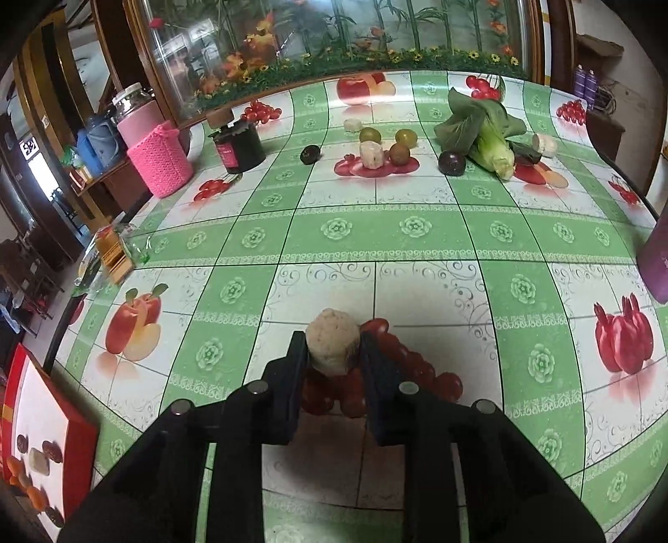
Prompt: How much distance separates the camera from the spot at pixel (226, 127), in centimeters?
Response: 26.4 centimeters.

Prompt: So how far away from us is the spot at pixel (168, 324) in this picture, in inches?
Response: 6.4 inches.

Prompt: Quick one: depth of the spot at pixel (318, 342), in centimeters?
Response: 10.6 centimeters.

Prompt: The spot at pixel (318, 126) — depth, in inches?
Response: 13.5 inches.

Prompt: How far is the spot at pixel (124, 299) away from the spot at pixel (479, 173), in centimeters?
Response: 37.3 centimeters.

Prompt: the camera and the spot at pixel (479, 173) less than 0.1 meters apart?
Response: No.

